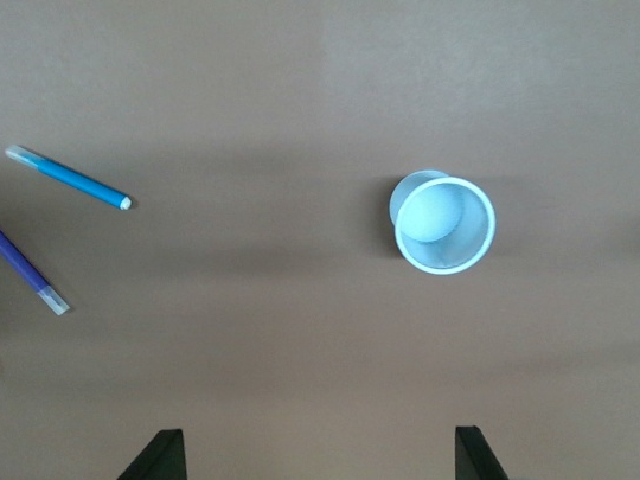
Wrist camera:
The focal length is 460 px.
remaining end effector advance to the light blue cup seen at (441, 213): 346 mm
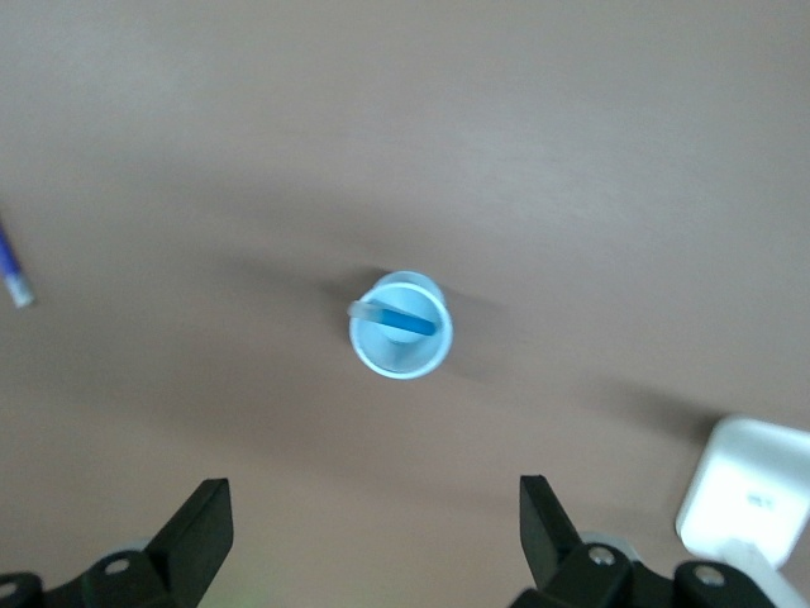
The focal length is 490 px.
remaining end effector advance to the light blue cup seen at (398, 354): 337 mm
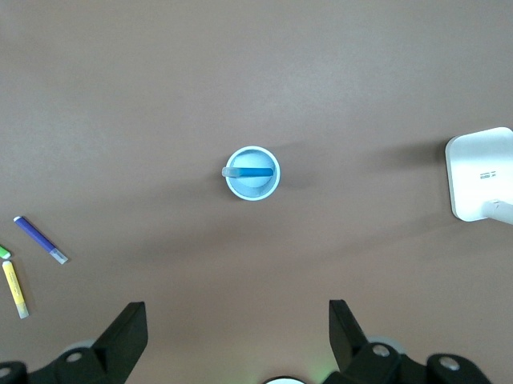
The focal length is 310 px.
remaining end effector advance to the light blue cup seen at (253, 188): 434 mm
